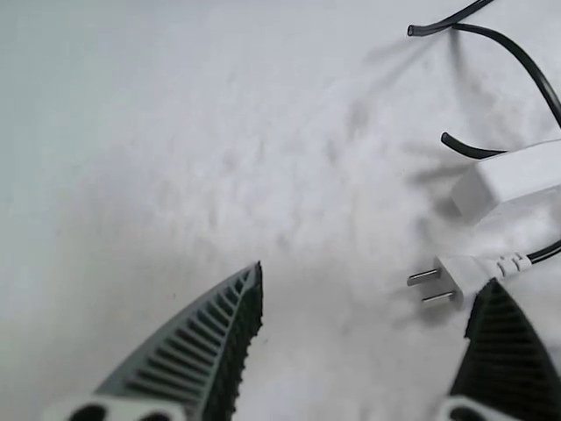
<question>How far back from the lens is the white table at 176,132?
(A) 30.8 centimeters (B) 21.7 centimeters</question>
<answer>(B) 21.7 centimeters</answer>
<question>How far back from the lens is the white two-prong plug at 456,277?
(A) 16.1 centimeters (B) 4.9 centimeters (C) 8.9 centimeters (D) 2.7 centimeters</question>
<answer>(A) 16.1 centimeters</answer>
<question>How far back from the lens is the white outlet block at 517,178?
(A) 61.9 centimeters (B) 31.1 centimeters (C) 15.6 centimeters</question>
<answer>(C) 15.6 centimeters</answer>
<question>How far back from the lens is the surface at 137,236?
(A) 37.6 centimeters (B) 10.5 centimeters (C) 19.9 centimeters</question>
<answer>(C) 19.9 centimeters</answer>
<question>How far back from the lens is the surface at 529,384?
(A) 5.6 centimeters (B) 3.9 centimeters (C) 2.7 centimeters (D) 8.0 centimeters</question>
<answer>(D) 8.0 centimeters</answer>
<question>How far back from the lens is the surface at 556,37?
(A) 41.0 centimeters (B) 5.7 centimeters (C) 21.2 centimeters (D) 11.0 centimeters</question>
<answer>(C) 21.2 centimeters</answer>
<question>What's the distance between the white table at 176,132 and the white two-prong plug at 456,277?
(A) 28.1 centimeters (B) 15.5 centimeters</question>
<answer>(B) 15.5 centimeters</answer>
